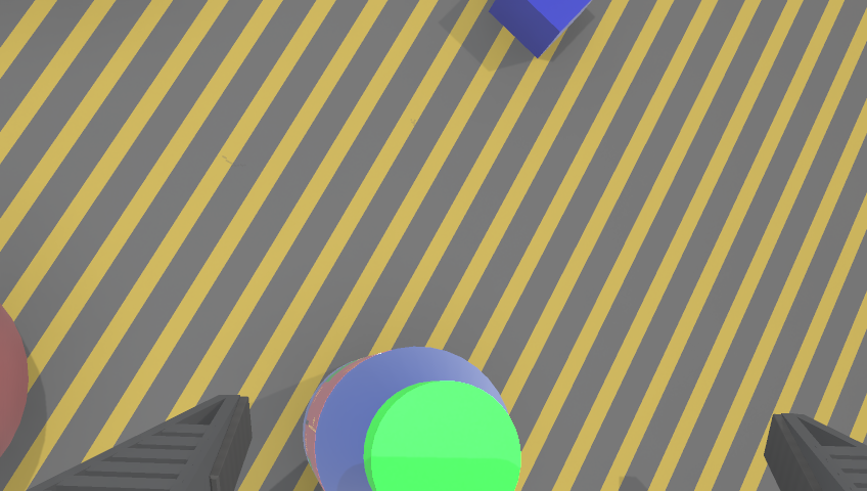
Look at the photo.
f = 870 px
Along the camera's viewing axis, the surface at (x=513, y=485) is 172 millimetres out.
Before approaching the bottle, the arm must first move 17 millimetres to the left and 19 millimetres down.
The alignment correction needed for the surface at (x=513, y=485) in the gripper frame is 3 millimetres to the right and 31 millimetres down.
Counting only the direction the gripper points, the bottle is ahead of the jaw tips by 24 millimetres.
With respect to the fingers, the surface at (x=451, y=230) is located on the left.
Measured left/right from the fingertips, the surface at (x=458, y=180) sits 8 millimetres to the left.
